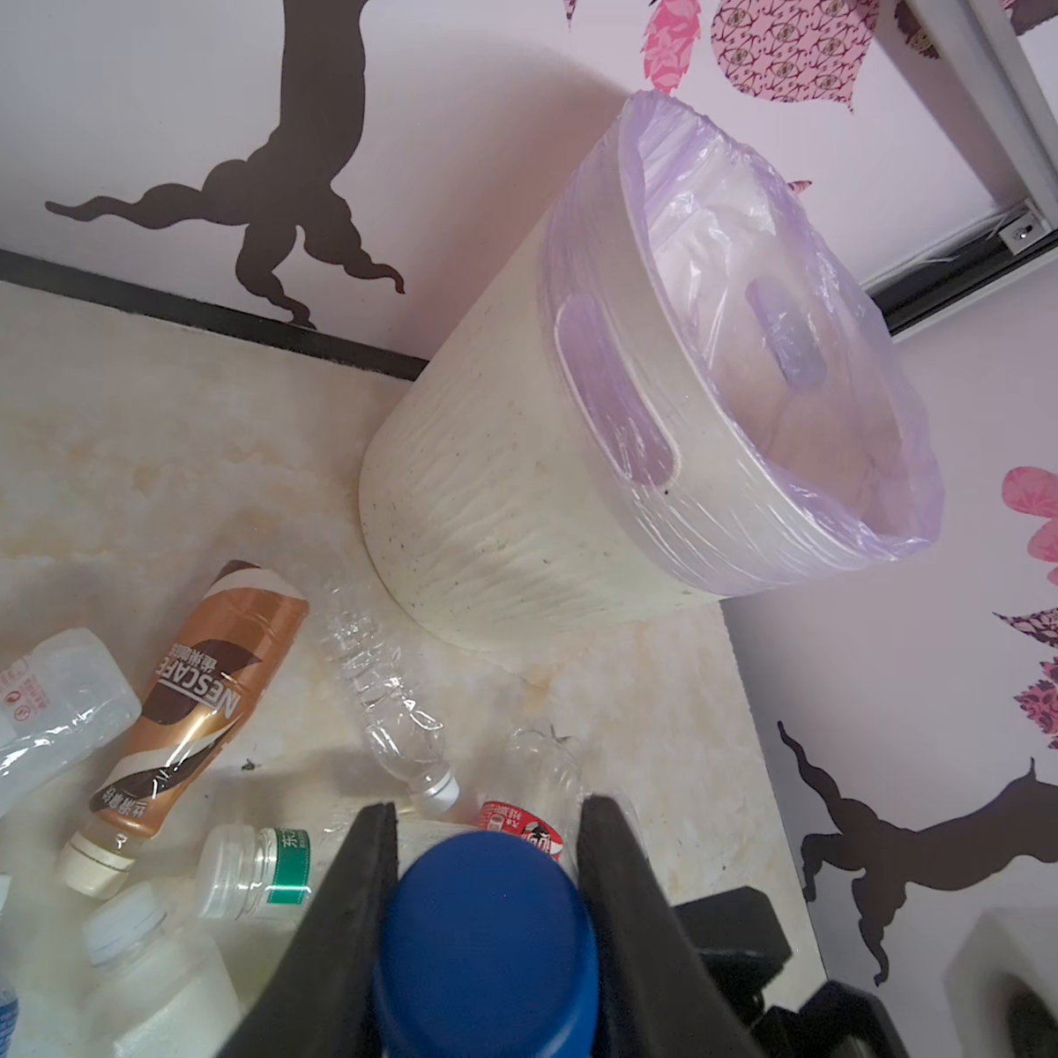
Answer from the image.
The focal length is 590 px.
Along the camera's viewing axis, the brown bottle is 32.3 cm out.
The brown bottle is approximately 4.2 cm in width.
